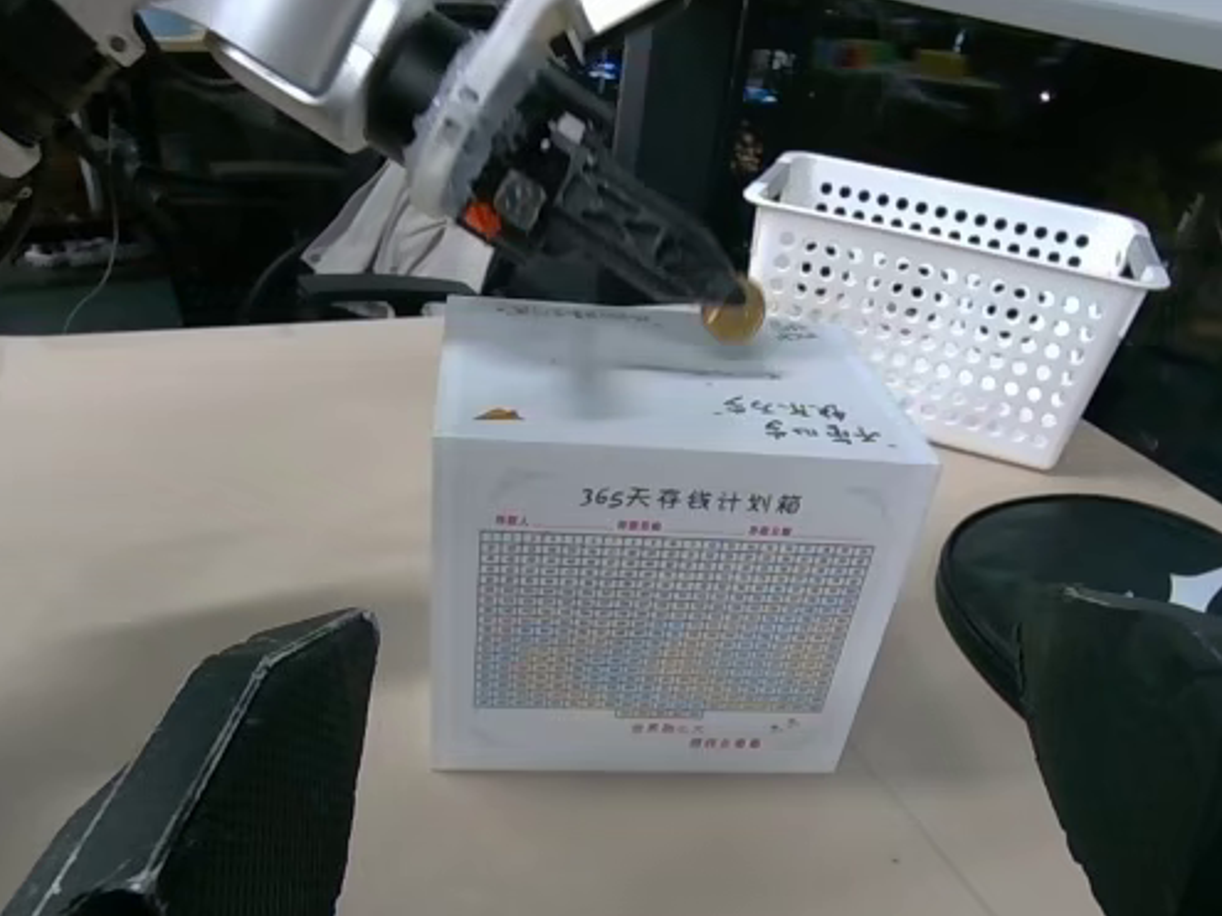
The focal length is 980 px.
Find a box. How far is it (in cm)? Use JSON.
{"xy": [667, 583], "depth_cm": 32.6}
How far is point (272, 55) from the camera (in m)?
0.28
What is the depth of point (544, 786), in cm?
37.8
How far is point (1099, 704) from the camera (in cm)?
8.4
